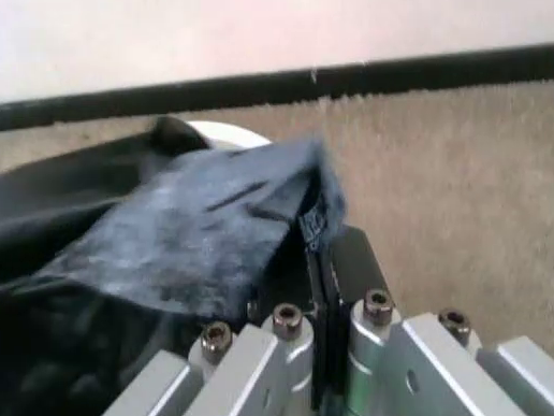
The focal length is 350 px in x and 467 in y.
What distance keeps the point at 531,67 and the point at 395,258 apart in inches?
11.98

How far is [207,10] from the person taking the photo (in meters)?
0.495

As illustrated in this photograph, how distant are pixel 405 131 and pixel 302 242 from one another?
0.494 m

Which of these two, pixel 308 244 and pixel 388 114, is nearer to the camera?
pixel 308 244

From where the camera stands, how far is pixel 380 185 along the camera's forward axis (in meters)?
0.540

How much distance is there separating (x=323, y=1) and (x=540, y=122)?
0.348 meters

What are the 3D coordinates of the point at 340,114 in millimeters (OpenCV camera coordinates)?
(106, -117, 588)

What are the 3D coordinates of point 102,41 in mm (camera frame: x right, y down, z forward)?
(-274, -196, 540)

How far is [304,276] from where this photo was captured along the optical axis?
0.102 m

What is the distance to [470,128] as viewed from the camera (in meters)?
0.540

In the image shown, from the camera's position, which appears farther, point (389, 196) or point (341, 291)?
point (389, 196)

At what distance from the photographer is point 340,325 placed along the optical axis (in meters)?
0.095

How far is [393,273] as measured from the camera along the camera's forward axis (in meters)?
0.487

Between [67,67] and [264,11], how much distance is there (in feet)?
1.141

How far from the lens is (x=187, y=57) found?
1.825 ft

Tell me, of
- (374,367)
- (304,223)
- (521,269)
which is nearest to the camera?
(374,367)

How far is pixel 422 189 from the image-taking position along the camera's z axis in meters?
0.521
